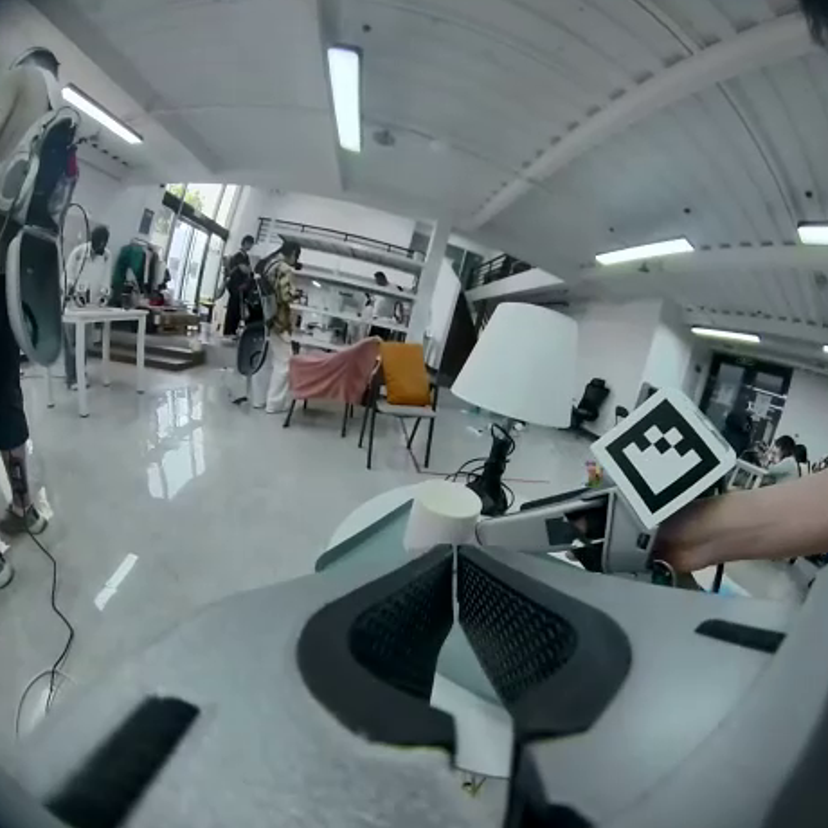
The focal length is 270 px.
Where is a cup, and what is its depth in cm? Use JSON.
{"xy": [441, 517], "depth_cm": 28.4}
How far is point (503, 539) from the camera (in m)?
0.206
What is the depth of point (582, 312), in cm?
486.0
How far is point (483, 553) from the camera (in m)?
0.096
